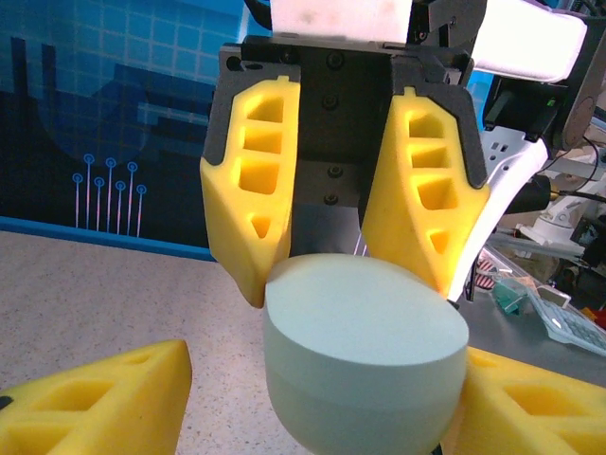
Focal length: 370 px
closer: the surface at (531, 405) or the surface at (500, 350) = surface at (531, 405)
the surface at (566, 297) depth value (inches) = 30.6
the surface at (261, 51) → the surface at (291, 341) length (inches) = 4.1
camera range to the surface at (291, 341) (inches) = 2.4
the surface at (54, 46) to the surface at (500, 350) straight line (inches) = 34.1
